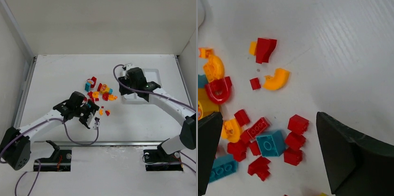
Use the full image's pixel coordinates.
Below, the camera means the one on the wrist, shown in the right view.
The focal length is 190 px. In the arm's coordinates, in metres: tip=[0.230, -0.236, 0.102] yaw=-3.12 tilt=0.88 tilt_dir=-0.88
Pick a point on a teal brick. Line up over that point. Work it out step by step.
Teal brick: pixel (270, 143)
Going straight down, the gripper lands at: (315, 95)
Offset right in the image: about -0.052 m
Offset up in the image: about -0.070 m
Image right, in the arm's axes = (cos(yaw), sin(yaw)) = (cos(-3.12), sin(-3.12)) = (-1.000, -0.022)
Image up, in the arm's axes = (-sin(yaw), cos(yaw)) = (0.022, -1.000)
Move = offset right * image right + offset up * image up = -0.052 * (-1.000, -0.022) + (-0.070) * (0.022, -1.000) = (0.050, 0.071) m
Goal = tip + move = (0.230, -0.236) + (0.050, 0.071) = (0.280, -0.165) m
Length of the move = sqrt(0.050^2 + 0.071^2) = 0.087 m
Lined up before the move (within 0.02 m)? 0.087 >= 0.02, so no
